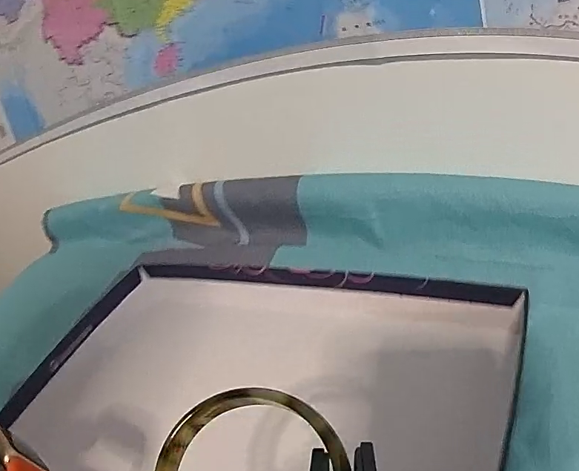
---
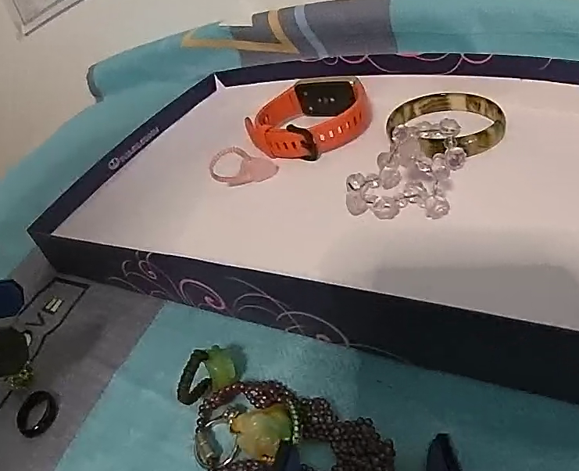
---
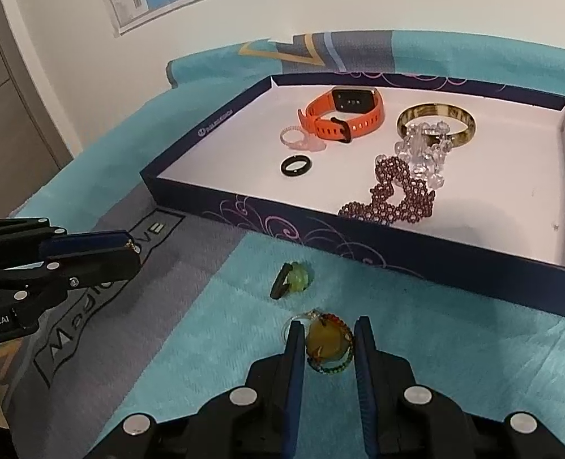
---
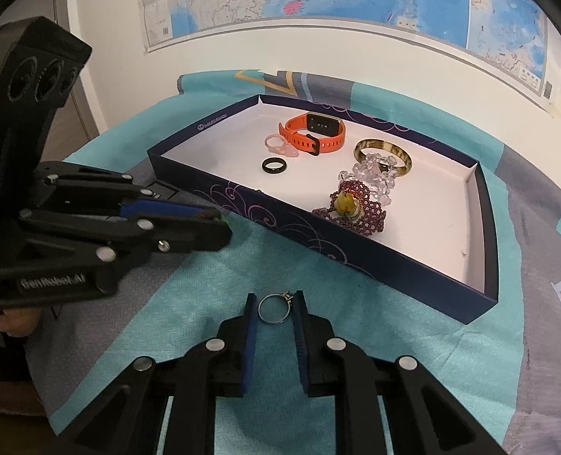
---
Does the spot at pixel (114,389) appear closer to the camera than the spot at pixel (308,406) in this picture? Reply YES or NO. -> YES
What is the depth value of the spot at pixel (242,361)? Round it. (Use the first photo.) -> 27 cm
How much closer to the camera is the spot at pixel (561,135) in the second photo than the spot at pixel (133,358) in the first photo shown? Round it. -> 10 cm
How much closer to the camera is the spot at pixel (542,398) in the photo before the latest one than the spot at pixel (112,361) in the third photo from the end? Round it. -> 9 cm
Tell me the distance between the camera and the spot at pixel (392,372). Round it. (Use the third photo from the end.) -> 14 cm
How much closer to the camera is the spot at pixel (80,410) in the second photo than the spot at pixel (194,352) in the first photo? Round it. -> 12 cm
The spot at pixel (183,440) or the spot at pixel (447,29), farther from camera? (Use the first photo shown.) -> The spot at pixel (447,29)
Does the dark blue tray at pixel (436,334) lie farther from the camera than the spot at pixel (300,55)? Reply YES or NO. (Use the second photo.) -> NO
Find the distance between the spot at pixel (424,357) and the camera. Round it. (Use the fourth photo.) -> 10 cm
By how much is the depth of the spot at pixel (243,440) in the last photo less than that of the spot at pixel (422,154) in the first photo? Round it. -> 26 cm
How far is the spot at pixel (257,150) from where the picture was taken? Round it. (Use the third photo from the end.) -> 28 cm
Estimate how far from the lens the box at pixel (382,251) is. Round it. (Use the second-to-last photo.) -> 16 cm
